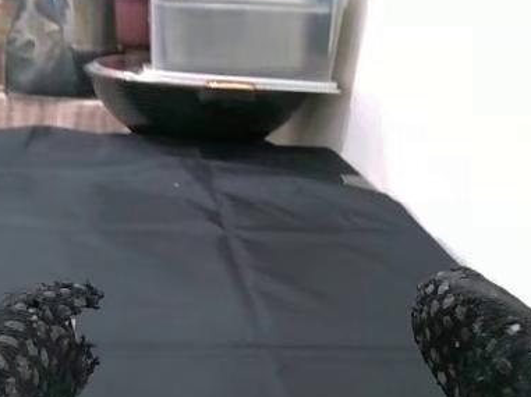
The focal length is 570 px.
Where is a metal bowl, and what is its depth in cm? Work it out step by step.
Location: (222, 110)
Opposite edges: (93, 83), (280, 125)
Size in pixels = √((280 - 93)² + (125 - 83)²) = 192 px
True size ≈ 28.1 cm
Depth = focal length × true size / size in pixels = 570 × 28.1 / 192 = 83.4 cm
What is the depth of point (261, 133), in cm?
82.8
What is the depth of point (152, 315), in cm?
36.6
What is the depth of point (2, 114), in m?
1.01
